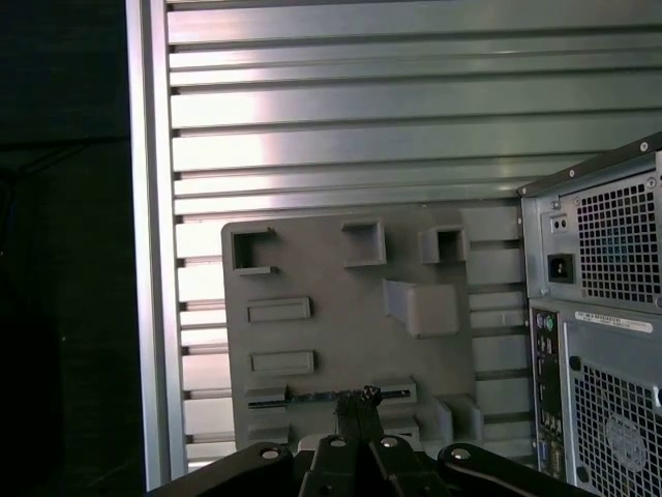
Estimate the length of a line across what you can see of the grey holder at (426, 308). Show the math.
Real size ≈ 2.9 cm
Edges: (420, 285), (420, 338)
Apparent size = 338 - 285 = 53 px
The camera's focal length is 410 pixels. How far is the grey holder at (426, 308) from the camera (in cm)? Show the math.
Depth = focal length · real size / apparent size = 410 · 2.9 / 53 = 22.4 cm
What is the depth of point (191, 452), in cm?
36.7
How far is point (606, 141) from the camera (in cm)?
38.3
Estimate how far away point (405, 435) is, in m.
0.342
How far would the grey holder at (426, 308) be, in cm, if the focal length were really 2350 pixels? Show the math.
Depth = focal length · real size / apparent size = 2350 · 2.9 / 53 = 128.6 cm
